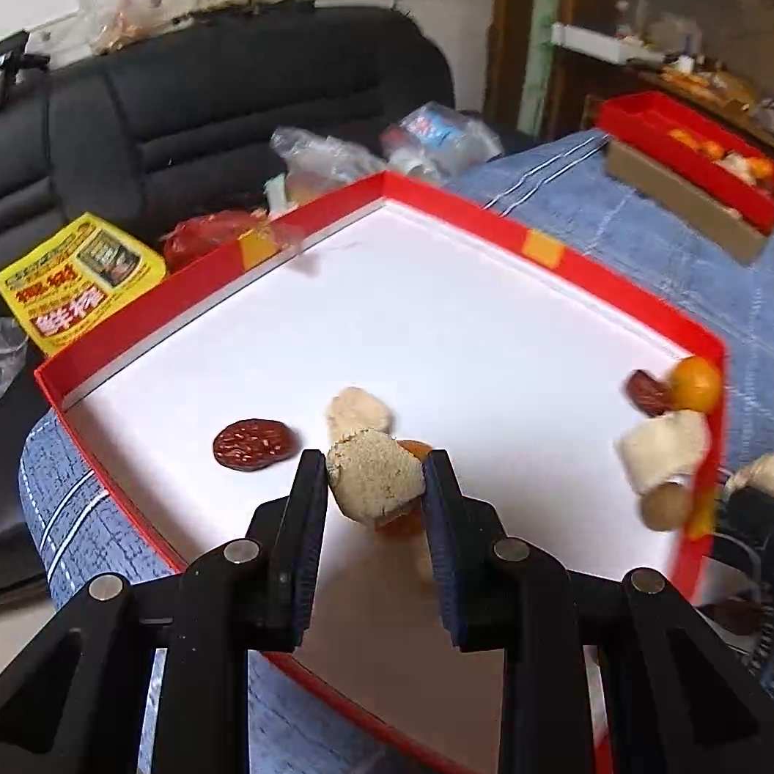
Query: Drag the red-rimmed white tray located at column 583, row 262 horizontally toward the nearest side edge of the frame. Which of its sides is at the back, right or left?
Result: left
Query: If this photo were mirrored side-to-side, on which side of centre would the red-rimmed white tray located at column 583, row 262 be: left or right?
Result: left
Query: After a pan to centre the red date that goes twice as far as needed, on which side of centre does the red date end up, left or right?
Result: right
